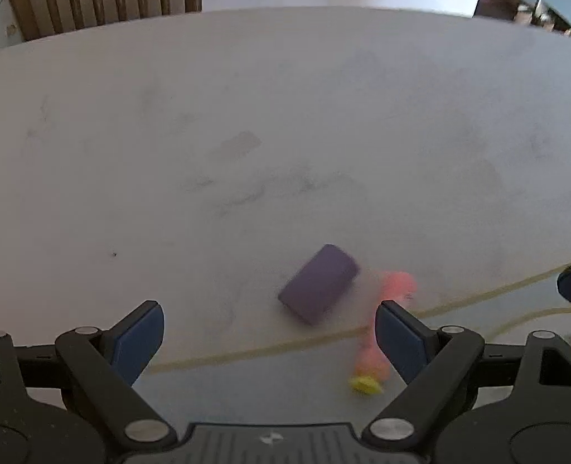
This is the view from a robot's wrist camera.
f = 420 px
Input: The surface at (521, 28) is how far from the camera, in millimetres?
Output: 393 mm
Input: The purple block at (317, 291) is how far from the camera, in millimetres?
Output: 192 mm
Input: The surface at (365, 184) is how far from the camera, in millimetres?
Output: 245 mm
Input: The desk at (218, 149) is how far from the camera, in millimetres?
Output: 252 mm
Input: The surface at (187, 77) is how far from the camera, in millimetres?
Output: 288 mm
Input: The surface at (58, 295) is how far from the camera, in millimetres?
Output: 192 mm
